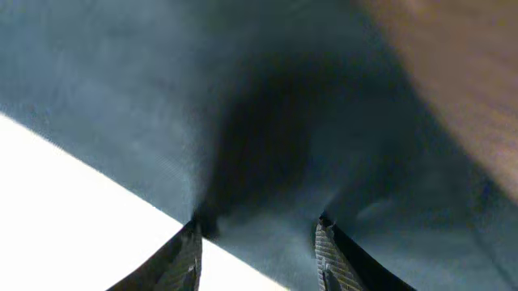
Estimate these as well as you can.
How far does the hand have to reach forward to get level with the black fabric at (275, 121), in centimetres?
about 0.9 cm
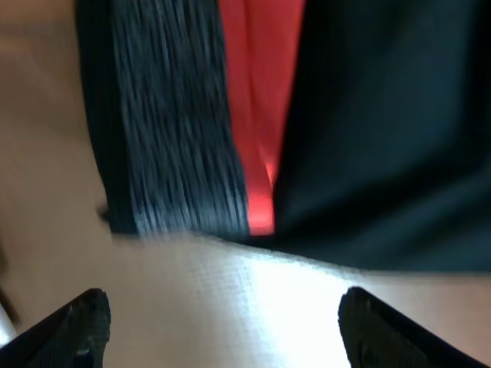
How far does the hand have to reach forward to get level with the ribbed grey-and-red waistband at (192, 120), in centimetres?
about 4.6 cm
